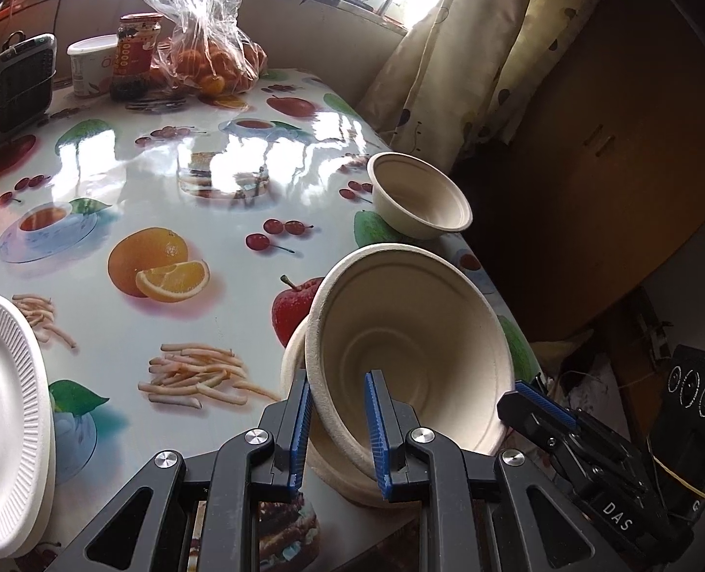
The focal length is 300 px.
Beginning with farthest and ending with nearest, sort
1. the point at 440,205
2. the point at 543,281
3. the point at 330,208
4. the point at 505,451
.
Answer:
1. the point at 543,281
2. the point at 440,205
3. the point at 330,208
4. the point at 505,451

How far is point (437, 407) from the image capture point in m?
0.17

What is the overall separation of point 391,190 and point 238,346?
0.26 meters

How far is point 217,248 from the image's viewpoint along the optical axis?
217 millimetres

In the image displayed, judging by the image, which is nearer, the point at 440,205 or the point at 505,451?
the point at 505,451

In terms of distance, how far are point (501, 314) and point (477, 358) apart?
0.20 metres

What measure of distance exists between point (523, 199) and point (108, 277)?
3.470ft

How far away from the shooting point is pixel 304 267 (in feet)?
0.81

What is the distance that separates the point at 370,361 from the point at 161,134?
1.090 ft

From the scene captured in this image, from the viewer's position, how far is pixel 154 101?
0.30 m

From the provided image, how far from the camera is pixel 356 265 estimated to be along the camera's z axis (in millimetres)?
148

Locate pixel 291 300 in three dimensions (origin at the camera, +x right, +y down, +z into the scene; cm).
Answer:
(-4.6, 1.1, 22.3)

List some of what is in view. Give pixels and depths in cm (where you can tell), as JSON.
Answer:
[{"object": "beige paper bowl", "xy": [412, 346], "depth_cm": 18.9}, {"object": "curtain", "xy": [475, 64], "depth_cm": 45.6}, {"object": "small grey heater", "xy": [21, 88]}, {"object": "white tub", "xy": [90, 64]}, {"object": "red-labelled jar", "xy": [136, 54]}]

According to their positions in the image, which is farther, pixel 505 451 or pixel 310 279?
pixel 310 279

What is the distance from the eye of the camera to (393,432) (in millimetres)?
80

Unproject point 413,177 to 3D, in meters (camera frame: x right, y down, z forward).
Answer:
(0.079, -0.138, 0.360)

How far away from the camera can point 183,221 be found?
21.6 centimetres

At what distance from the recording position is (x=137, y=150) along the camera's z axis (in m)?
0.23
